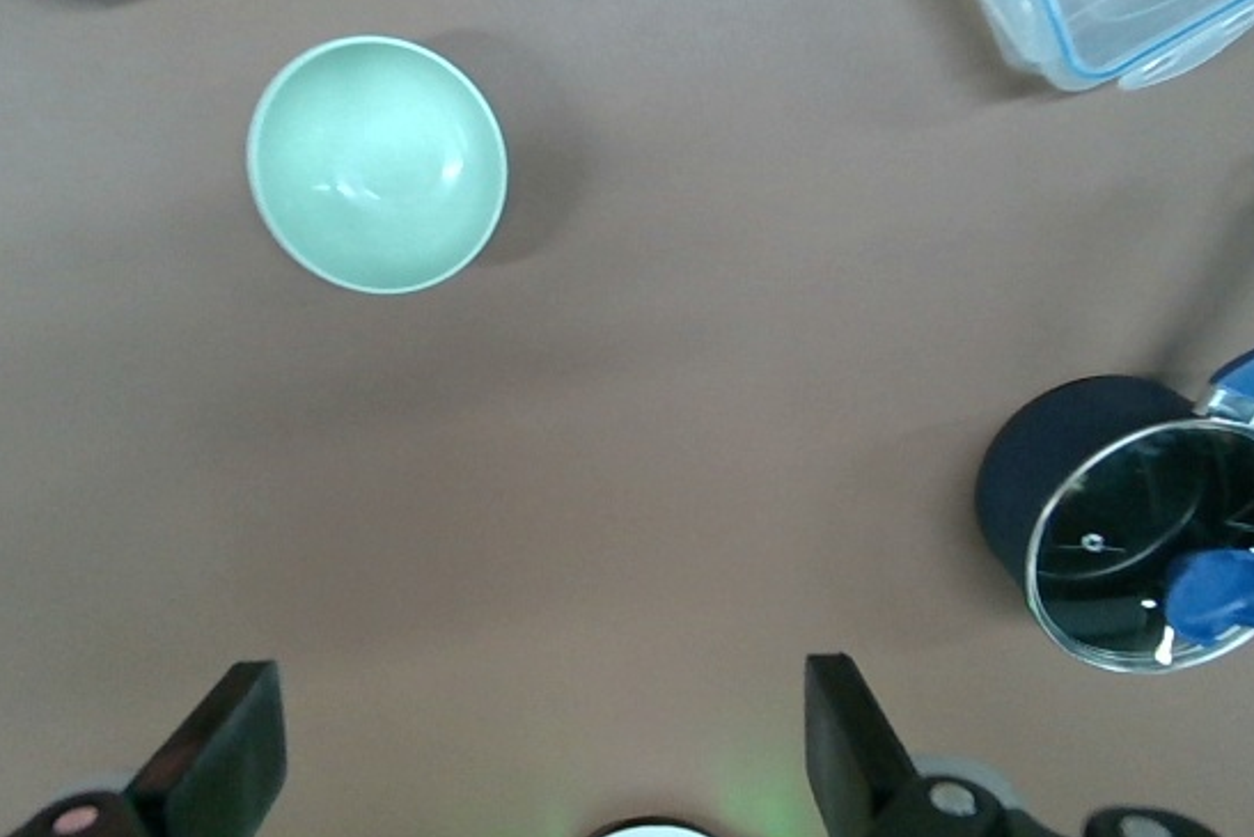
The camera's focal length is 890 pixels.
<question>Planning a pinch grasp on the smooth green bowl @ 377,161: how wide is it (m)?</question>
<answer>About 0.140 m, judging by the image.</answer>
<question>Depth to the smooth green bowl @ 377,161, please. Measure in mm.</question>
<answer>513 mm.</answer>
